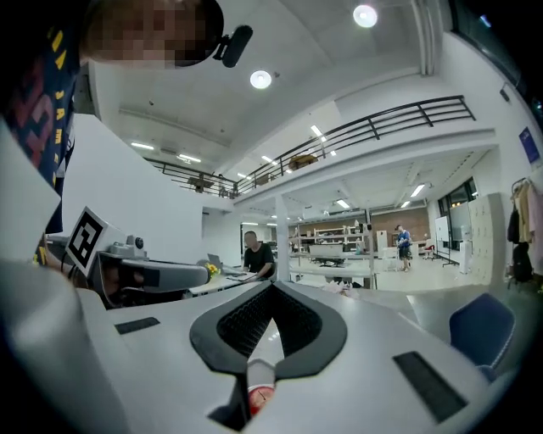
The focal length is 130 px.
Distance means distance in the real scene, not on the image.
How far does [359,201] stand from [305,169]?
3025 millimetres

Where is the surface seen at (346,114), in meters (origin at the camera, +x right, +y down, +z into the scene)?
(1.982, -2.833, 2.575)

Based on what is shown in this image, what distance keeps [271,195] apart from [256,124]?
3.38 metres

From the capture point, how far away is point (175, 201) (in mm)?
2386

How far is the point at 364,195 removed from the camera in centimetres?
384.0

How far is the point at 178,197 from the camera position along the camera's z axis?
2457mm

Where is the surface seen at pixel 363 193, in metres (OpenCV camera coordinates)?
(3.052, -0.871, 3.741)

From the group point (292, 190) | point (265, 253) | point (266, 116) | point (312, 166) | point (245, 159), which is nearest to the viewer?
point (265, 253)

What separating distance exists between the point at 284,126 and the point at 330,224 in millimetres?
5460

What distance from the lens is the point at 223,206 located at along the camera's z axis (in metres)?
4.86

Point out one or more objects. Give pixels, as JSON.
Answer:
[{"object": "apple", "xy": [260, 398]}]

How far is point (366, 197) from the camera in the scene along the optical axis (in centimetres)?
398.6

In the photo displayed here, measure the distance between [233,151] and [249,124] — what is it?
60.52 inches

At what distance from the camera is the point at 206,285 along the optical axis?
1.02 meters

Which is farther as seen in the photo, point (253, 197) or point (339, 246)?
point (253, 197)

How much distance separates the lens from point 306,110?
3.17m

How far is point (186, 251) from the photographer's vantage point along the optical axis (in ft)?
8.09

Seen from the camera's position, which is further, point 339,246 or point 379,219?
point 379,219
